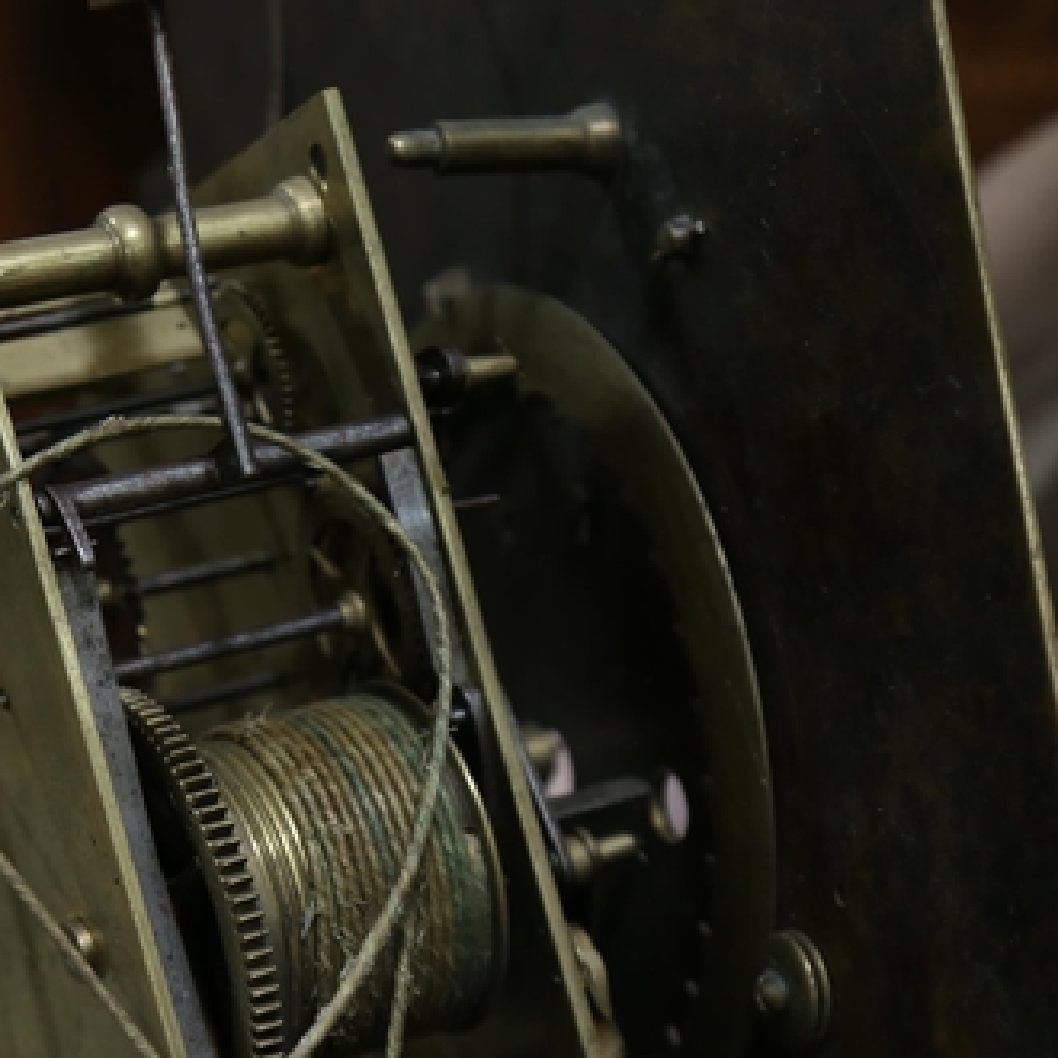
What's the depth of the brass barrel at (152,248) in this frame (centimeters)?
The depth is 43.3 cm.
Give the depth of the toothed wheel at (219,876) relative to the camera. Measure in centimeters.
It's roughly 41.2 cm from the lens.
Roughly how far is the brass barrel at (152,248) from the toothed wheel at (219,876) in the actual scene (centimeters)?
Around 9.3 cm.
The steel rod at (222,479) — how wide is it in reality (centimeters)?
My estimate is 0.5 cm.
